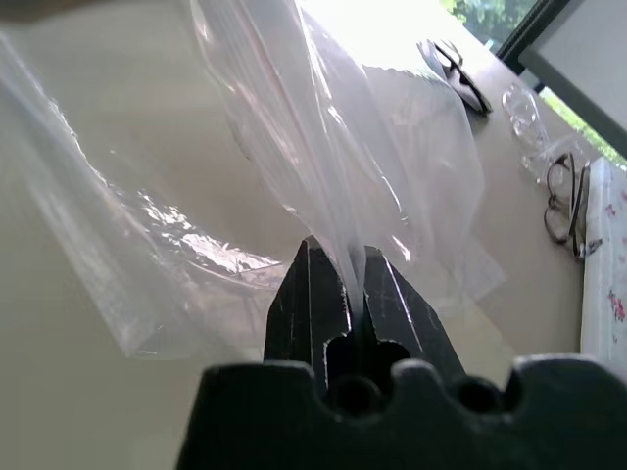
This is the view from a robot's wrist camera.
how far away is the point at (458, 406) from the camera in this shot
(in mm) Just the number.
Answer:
56
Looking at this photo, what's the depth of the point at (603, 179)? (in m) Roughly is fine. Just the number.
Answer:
0.40
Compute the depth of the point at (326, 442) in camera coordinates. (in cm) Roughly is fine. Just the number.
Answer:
5
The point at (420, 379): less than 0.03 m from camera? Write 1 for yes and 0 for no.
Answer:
0
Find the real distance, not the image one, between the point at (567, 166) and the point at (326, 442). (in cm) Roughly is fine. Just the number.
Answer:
47
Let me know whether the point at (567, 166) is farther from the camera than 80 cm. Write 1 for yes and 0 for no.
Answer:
0
